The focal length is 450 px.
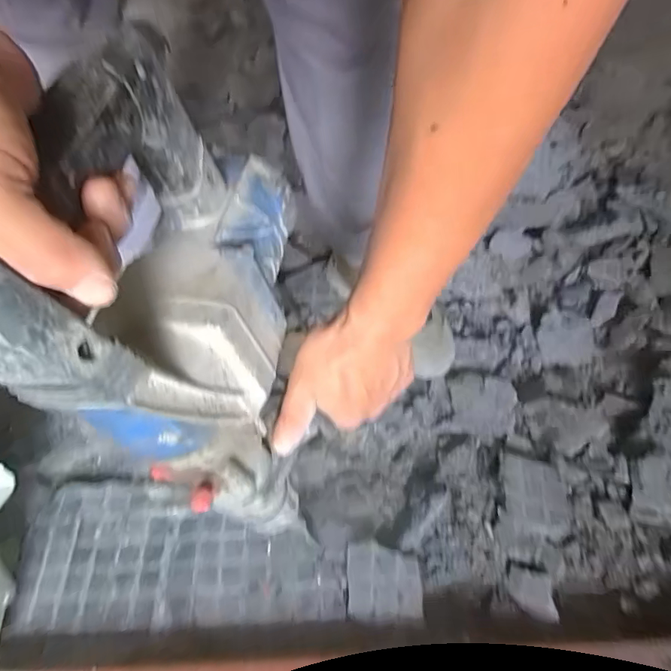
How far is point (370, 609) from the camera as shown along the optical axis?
485 mm

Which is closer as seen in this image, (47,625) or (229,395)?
(229,395)

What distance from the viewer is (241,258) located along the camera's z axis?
0.940 feet

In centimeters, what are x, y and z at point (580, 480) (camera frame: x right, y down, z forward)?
(30.6, 18.1, 55.7)

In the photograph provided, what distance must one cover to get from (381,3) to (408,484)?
541 millimetres

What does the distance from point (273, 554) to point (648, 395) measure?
1.740 feet

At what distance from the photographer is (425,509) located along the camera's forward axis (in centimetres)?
52.1

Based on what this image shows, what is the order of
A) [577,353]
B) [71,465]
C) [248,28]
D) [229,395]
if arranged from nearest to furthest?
[229,395] → [71,465] → [577,353] → [248,28]

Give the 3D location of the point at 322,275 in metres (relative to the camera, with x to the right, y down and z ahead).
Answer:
(-0.021, -0.097, 0.723)

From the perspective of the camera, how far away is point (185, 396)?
24.6cm

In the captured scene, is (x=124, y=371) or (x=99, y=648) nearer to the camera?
(x=124, y=371)

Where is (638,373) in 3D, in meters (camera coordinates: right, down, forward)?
(0.430, 0.054, 0.633)

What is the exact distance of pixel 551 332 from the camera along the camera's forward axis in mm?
658

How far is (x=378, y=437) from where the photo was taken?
597 millimetres

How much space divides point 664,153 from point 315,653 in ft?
3.579

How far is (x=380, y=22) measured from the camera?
461 mm

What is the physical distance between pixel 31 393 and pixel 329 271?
1.789 ft

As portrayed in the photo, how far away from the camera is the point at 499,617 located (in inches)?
19.07

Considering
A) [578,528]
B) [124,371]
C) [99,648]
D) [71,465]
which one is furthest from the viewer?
[71,465]

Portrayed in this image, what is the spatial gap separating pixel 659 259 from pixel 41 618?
3.284ft

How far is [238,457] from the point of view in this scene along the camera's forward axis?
301 mm

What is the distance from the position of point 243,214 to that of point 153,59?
0.106 m

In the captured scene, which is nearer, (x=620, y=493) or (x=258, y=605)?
(x=258, y=605)
